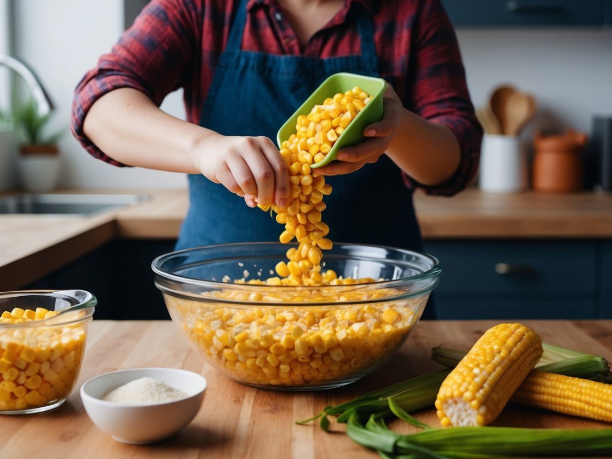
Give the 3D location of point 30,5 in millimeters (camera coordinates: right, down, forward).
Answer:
(-1111, -901, 2924)

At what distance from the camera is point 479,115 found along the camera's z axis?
2.97 metres

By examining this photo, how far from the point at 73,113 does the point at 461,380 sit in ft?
3.12

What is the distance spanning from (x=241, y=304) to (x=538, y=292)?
5.32 feet

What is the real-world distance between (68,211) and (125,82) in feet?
5.13

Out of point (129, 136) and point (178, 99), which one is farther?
point (178, 99)

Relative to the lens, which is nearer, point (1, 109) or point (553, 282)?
point (553, 282)

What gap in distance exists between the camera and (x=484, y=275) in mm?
2303

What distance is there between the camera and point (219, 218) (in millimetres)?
1622

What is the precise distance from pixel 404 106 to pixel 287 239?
710 mm

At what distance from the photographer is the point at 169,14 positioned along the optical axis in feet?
5.03

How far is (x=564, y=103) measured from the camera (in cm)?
305

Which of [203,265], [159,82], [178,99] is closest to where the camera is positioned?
[203,265]

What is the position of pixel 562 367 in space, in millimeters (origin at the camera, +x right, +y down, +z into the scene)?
(351, 189, 995)

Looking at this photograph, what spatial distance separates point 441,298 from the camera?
91.5 inches

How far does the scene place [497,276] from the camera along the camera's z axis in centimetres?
231

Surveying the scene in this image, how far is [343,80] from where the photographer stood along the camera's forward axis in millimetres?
1158

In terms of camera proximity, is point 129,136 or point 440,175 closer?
point 129,136

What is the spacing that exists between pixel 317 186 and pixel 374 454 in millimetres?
386

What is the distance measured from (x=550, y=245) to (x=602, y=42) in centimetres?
118

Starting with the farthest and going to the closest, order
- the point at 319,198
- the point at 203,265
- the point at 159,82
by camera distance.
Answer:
1. the point at 159,82
2. the point at 203,265
3. the point at 319,198

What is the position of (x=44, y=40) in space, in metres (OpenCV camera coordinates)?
(-1.07, -0.77, 2.96)

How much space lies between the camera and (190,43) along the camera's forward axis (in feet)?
5.17
